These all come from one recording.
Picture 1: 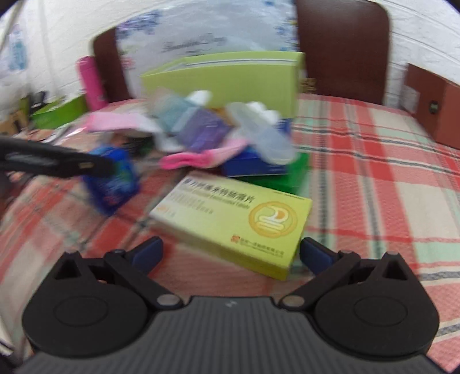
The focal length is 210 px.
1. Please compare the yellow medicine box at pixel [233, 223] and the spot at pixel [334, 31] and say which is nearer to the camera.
The yellow medicine box at pixel [233, 223].
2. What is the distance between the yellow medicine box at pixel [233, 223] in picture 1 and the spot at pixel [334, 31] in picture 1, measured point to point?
16.9 in.
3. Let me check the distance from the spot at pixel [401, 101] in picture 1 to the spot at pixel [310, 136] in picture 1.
12.2 in.
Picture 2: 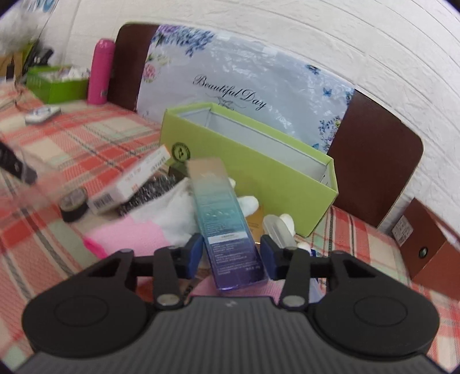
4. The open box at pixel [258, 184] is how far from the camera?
11.3 in.
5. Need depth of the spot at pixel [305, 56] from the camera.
14.3 in.
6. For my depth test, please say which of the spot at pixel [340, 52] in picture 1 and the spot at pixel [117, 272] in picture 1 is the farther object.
The spot at pixel [340, 52] in picture 1.
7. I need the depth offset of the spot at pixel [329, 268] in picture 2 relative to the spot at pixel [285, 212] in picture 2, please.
-8.2 in.
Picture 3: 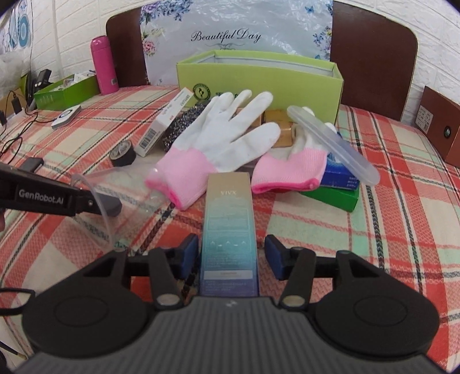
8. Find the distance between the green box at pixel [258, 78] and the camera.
11.4 in.
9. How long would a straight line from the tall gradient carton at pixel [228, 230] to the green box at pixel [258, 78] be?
9.7 in.
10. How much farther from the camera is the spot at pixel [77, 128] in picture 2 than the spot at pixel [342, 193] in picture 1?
6.0 in.
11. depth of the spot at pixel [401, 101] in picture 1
13.3 in.
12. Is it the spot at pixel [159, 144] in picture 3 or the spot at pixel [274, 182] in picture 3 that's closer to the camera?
The spot at pixel [274, 182] in picture 3.
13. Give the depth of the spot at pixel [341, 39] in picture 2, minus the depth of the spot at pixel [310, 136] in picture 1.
1.7 in.
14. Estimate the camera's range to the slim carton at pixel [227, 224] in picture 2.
5.7 in.
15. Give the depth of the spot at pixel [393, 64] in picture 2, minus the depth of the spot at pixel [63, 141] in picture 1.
-4.0 in.
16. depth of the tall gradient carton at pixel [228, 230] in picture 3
5.5 in.
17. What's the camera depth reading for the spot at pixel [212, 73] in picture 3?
12.2 in.
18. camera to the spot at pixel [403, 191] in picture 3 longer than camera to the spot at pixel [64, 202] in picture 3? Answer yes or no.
Yes.
